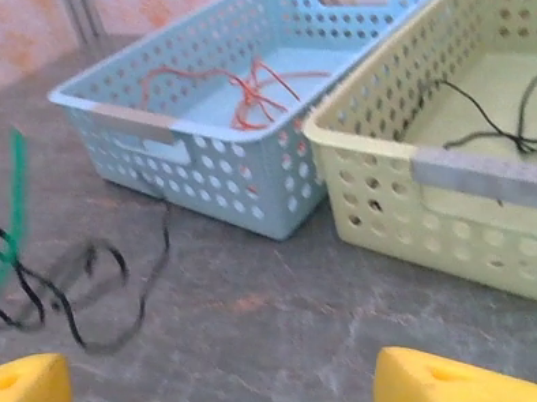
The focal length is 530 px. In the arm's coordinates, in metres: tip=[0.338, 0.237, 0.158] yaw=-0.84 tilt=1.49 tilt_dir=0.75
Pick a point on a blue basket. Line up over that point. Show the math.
Blue basket: pixel (160, 136)
Where the gripper would land: below the picture
Error right in the picture ≈ -0.049 m
Error up in the picture ≈ 0.224 m
Picture right, in the arm's axes = (cos(yaw), sin(yaw)) = (cos(-0.84), sin(-0.84)) = (0.667, -0.745)
Picture up, in the arm's axes = (-sin(yaw), cos(yaw)) = (0.745, 0.667)
Move = error right × picture right + error up × picture up = -0.049 × (0.667, -0.745) + 0.224 × (0.745, 0.667) = (0.134, 0.186) m
Goal = tip + move = (0.338, 0.237) + (0.134, 0.186) = (0.472, 0.423) m
Distance to move = √(0.134² + 0.186²) = 0.229 m
Lined up before the move (within 0.02 m)? 0.229 ≥ 0.02, so no
